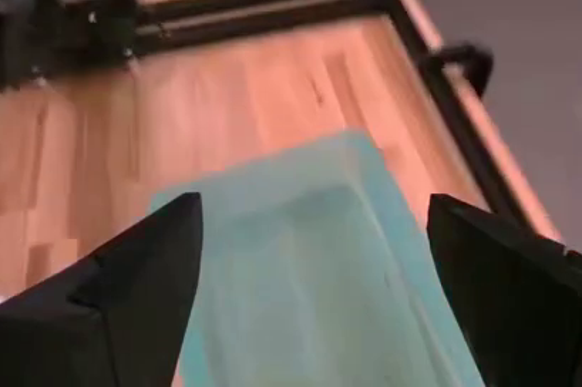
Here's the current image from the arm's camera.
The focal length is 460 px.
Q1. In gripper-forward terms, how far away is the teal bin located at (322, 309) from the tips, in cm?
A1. That'd be 19.7 cm.

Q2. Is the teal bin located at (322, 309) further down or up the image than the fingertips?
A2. In the image, the teal bin located at (322, 309) appears further down.

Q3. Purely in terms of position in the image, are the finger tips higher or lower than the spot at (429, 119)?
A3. The finger tips are lower in the image.

